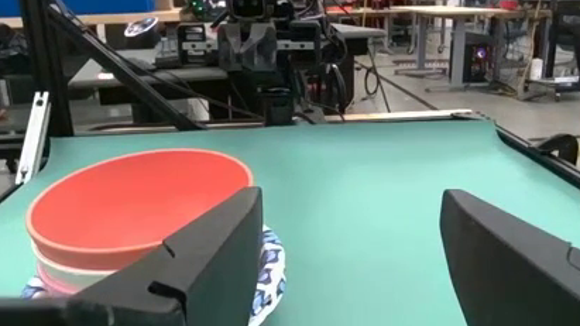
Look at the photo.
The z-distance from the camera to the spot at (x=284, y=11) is 0.648 metres.
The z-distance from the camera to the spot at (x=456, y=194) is 0.099 metres.
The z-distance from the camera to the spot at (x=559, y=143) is 0.669 metres.
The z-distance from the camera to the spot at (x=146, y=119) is 0.930 metres.
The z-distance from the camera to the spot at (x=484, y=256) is 0.082 metres.
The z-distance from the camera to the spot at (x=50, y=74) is 0.741 metres.
